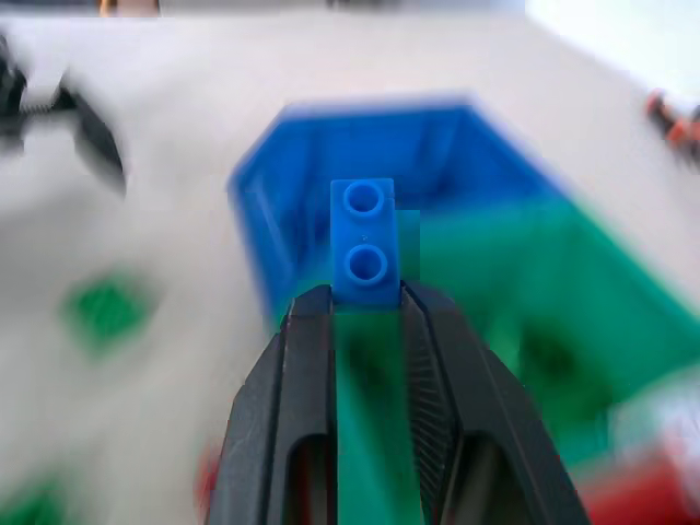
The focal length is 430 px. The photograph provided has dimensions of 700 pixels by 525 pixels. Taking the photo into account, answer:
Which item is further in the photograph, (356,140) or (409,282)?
(356,140)

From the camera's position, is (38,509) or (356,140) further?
(356,140)

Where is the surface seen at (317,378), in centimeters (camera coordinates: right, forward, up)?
(-0.4, 6.4, -1.7)

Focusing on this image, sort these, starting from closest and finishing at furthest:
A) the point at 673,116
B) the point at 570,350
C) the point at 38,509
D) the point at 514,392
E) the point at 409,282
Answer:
1. the point at 514,392
2. the point at 409,282
3. the point at 38,509
4. the point at 570,350
5. the point at 673,116

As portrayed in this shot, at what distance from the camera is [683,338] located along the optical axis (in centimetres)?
19.7

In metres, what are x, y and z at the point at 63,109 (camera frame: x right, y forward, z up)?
(-0.164, 0.250, 0.089)

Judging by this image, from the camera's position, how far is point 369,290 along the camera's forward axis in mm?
96

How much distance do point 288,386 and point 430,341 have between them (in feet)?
0.080

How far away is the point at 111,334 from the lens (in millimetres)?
229

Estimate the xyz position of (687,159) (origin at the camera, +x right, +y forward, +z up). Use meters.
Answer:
(0.377, 0.468, 0.113)

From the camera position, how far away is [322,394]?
0.202 feet

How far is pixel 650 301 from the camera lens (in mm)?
209

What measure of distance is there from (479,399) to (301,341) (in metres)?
0.029

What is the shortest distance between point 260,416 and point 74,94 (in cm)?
27.2

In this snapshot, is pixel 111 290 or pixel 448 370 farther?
pixel 111 290

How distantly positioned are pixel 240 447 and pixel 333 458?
0.013 metres

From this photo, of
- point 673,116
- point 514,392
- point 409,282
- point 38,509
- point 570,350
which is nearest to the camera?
point 514,392

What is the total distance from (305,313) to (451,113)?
0.266 metres

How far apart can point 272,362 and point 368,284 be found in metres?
0.034

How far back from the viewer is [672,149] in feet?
1.570

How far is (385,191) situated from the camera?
10.3cm

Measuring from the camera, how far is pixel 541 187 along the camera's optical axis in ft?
0.832

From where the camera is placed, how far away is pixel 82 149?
25.4cm
